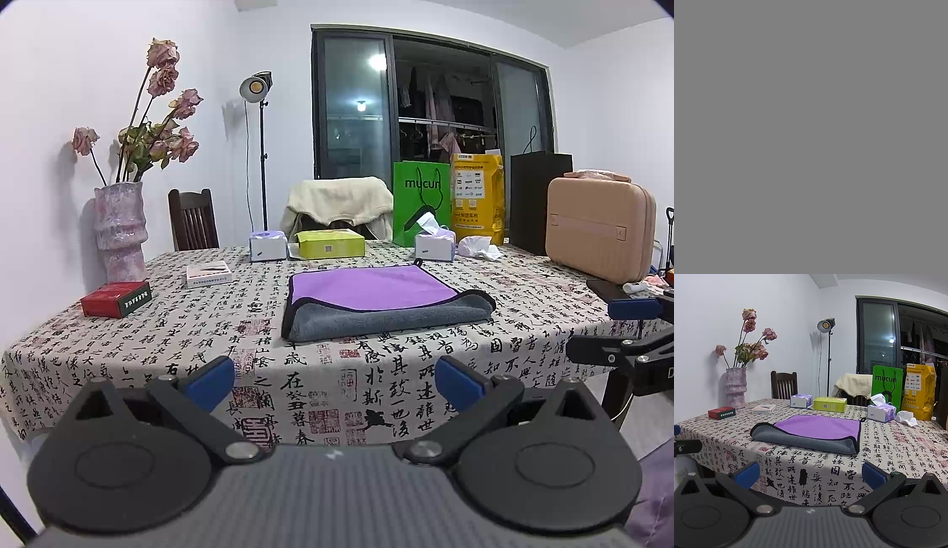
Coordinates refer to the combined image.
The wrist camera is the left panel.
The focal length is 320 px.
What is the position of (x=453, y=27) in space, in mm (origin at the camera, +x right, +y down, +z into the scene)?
(1054, -2248, 1963)

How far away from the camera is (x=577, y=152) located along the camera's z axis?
2.341 metres

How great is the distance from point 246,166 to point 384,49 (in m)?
1.535

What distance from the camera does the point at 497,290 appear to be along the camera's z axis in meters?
0.529

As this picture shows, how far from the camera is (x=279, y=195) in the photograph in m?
2.141

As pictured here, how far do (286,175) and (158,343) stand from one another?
1.974 m

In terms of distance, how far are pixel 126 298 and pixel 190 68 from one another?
4.264 ft

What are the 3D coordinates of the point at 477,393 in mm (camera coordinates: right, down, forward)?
(49, 39, 95)

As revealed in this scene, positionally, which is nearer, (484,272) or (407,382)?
(407,382)

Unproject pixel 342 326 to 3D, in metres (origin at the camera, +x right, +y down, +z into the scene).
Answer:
(0.009, 0.056, 0.379)

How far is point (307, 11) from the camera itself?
1.836 metres

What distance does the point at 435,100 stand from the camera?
3197mm

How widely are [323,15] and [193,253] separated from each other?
2266 mm

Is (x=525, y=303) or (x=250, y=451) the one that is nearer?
(x=250, y=451)

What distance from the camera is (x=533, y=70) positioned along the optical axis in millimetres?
2167

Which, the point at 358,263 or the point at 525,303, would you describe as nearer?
the point at 525,303

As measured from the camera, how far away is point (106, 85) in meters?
0.542

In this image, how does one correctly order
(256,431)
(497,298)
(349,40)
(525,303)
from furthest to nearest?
(349,40)
(497,298)
(525,303)
(256,431)

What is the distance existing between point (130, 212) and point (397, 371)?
2.120ft

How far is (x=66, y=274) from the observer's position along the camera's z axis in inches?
19.43

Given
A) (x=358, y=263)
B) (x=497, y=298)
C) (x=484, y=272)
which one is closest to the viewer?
(x=497, y=298)

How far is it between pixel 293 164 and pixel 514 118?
212.2cm

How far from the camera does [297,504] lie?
0.143ft
